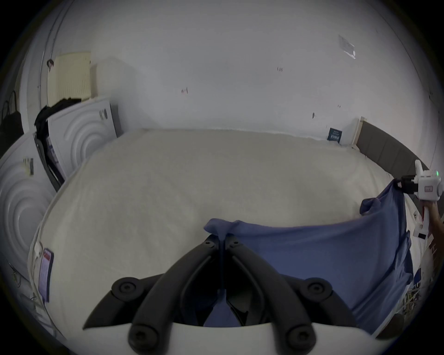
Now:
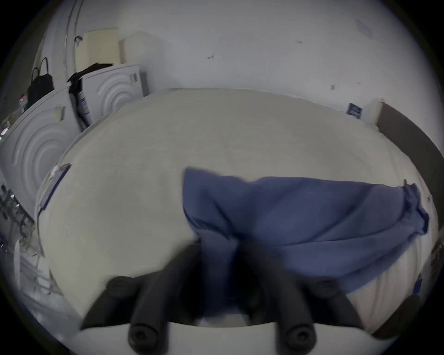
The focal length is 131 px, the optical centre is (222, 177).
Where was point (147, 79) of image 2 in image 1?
[119, 113]
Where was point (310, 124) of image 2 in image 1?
[300, 198]
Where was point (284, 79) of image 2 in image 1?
[264, 113]
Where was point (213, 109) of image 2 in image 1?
[192, 193]
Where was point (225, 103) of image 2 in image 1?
[205, 175]
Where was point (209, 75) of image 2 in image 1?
[184, 111]
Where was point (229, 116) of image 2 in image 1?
[213, 211]
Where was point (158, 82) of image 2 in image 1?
[130, 117]
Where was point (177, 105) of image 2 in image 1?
[149, 176]
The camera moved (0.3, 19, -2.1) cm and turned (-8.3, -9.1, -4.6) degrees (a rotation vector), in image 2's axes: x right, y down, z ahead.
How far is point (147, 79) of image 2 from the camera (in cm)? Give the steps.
In image 1: (119, 113)
Lens distortion: too large to triangulate
Depth ≈ 87.8 cm
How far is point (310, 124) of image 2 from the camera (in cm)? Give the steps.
In image 1: (300, 198)
Lens distortion: too large to triangulate
Depth ≈ 30.8 cm
